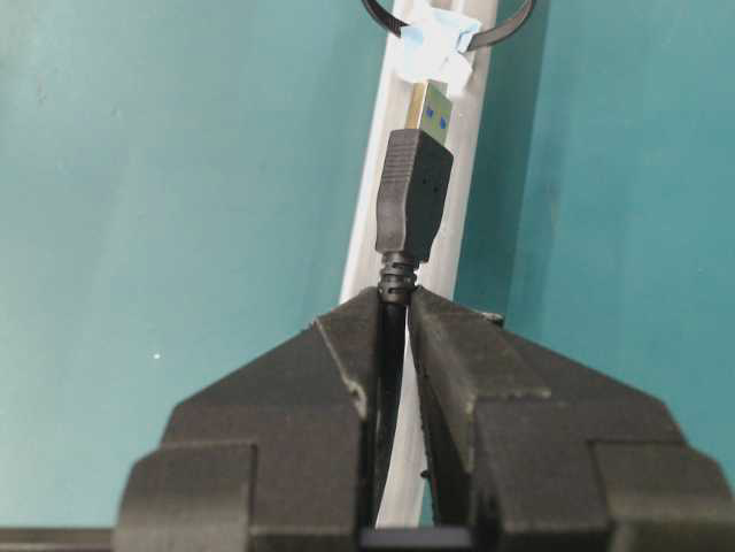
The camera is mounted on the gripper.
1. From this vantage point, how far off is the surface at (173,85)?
9.2 in.
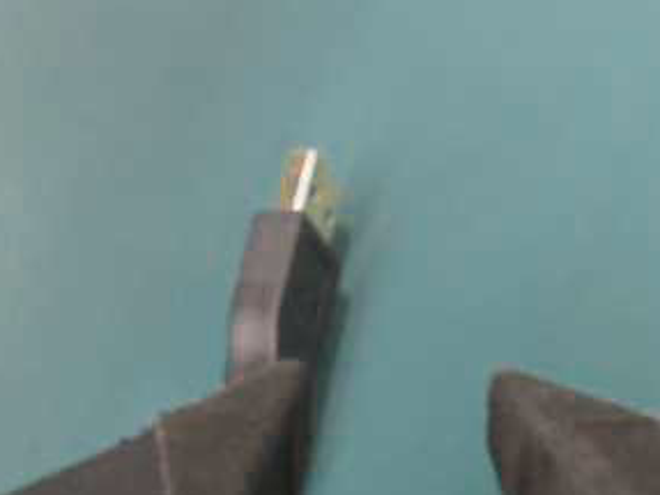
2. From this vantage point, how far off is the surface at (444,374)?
9.0 in.
